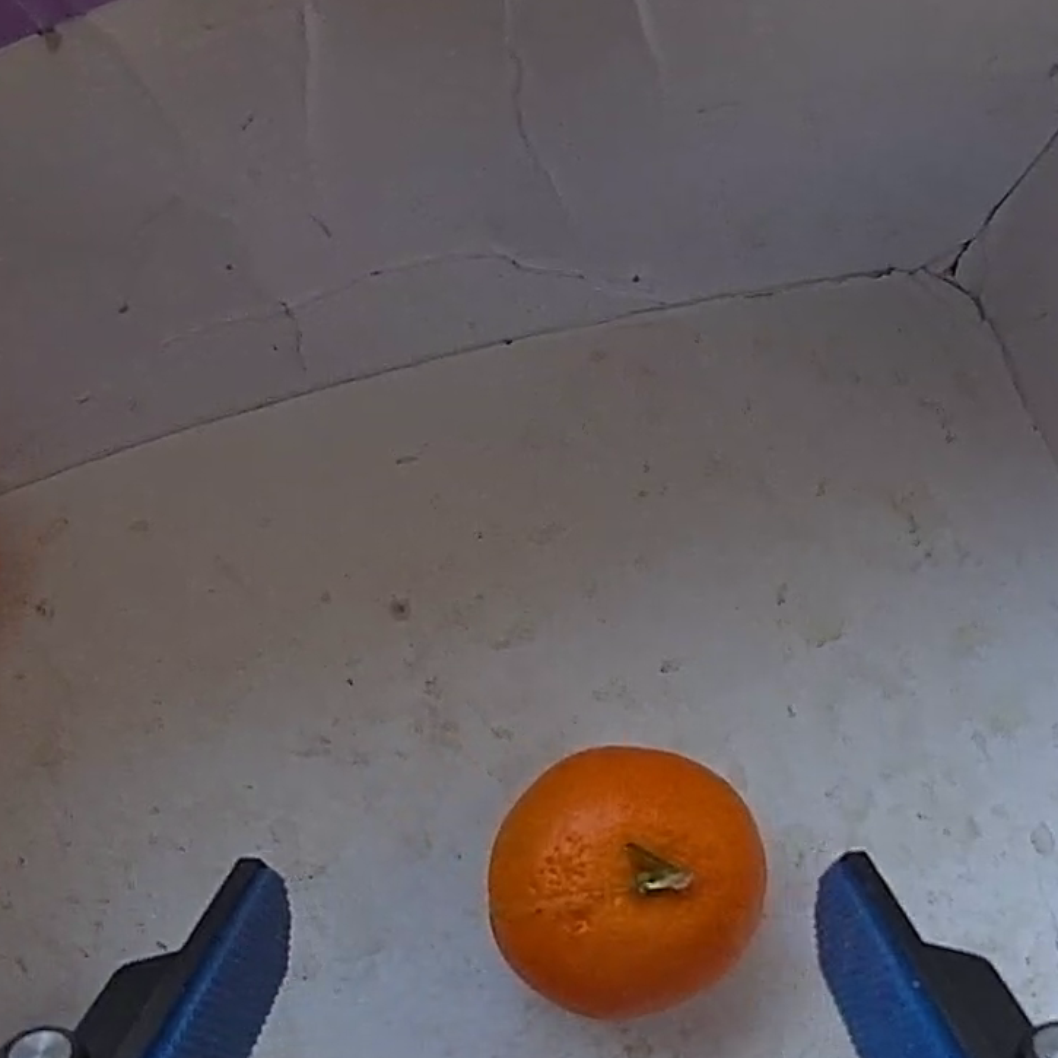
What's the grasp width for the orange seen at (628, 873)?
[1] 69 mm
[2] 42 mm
[2]
